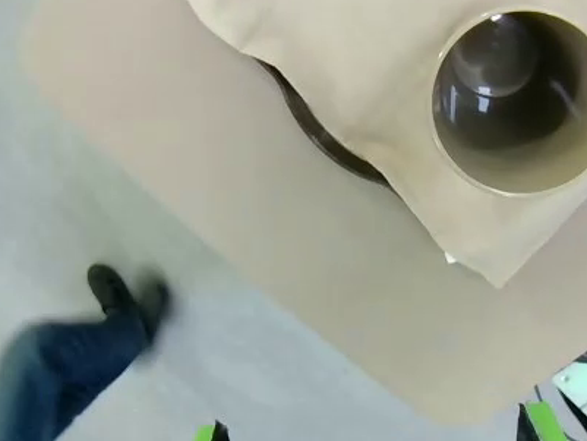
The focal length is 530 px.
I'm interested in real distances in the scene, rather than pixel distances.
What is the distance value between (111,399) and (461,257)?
1936 millimetres

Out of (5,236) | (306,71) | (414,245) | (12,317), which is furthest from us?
(12,317)

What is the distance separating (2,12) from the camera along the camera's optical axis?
1.419 metres

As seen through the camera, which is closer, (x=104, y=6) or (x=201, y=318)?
(x=104, y=6)

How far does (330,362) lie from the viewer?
1.607 metres

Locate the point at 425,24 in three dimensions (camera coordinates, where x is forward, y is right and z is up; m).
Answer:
(0.351, 0.090, 0.139)

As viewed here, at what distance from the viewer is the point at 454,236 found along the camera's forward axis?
0.395 meters

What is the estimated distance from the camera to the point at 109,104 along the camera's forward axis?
45.2 cm

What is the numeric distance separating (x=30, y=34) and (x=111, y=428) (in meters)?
2.030

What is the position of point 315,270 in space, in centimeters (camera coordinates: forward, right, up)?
(46.9, 1.9, -4.4)

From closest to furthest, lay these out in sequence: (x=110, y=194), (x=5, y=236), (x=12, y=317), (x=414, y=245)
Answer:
1. (x=414, y=245)
2. (x=110, y=194)
3. (x=5, y=236)
4. (x=12, y=317)

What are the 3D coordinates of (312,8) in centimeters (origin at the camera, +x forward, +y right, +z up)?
(36.8, 1.2, 15.5)

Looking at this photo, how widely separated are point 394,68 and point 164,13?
0.190m

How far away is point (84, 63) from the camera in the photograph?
0.442 meters

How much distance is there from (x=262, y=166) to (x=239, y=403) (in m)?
1.524

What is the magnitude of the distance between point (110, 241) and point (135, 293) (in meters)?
0.195

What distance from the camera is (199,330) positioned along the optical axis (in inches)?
66.45

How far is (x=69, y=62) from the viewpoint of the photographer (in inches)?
17.51

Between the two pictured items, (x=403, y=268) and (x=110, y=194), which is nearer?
(x=403, y=268)

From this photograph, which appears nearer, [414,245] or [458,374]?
[414,245]

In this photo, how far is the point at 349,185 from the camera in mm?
425

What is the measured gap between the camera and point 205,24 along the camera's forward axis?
0.374m

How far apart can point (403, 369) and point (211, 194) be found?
0.245 m
